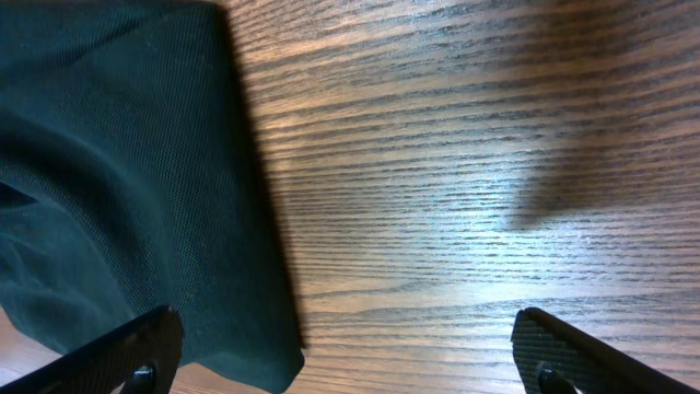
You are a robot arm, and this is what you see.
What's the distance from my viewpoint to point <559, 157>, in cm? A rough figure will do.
about 10 cm
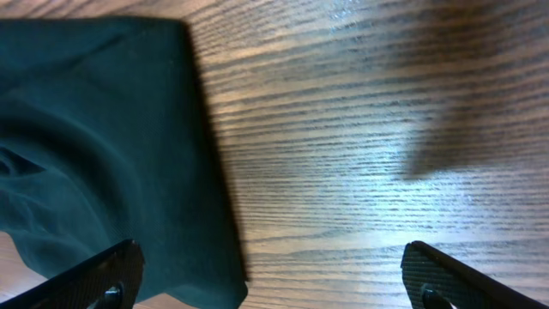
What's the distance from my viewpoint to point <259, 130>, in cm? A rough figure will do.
about 13 cm
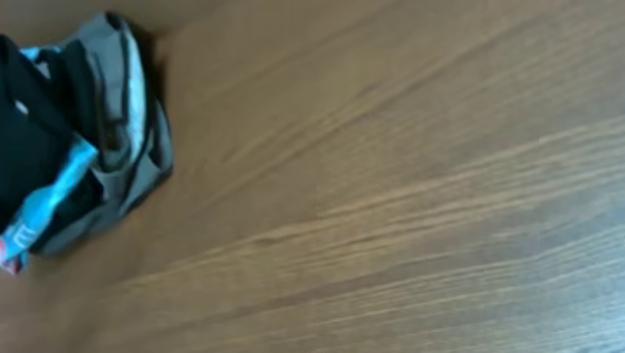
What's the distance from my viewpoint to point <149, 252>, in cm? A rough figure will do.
about 69 cm
